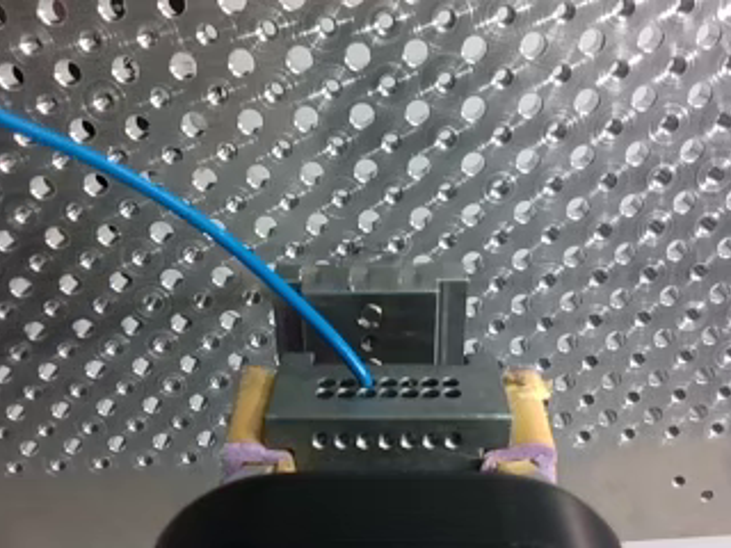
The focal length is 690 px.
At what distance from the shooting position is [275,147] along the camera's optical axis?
0.253 metres

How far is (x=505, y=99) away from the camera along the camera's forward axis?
0.245 meters

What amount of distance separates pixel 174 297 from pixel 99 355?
0.144 ft

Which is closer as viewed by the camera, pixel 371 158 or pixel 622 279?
pixel 371 158

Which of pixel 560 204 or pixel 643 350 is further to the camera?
pixel 643 350

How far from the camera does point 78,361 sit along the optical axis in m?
0.293

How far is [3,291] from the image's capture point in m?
0.278

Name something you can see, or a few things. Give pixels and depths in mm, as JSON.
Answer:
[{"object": "slotted holder", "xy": [368, 300], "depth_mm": 137}, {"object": "connector", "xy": [387, 403], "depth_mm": 114}]

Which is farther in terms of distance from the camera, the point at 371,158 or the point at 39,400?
the point at 39,400

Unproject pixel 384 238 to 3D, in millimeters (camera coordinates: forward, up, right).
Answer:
(268, 14, 8)

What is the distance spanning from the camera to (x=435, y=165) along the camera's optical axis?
0.255 m

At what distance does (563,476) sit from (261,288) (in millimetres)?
166

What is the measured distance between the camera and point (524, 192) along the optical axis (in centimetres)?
25.9

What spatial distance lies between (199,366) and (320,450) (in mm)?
192

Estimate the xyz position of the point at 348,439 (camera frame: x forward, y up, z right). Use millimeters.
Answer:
(112, -27, -3)

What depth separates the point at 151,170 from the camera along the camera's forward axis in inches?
10.12

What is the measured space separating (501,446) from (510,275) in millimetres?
169

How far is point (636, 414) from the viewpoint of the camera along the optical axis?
0.994 feet
